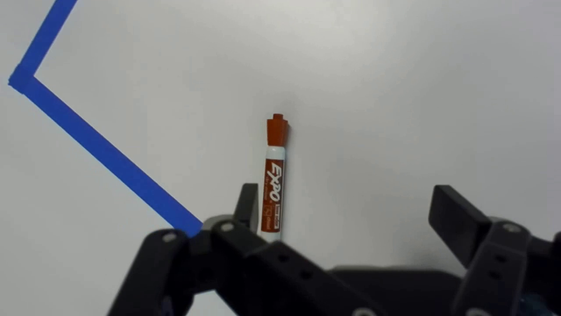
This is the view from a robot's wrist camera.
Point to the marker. (275, 188)
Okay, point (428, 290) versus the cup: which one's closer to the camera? Not visible.
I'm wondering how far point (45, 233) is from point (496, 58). 47.3 cm.
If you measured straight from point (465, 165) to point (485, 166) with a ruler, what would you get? 1.5 cm.
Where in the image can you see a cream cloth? No cream cloth visible.
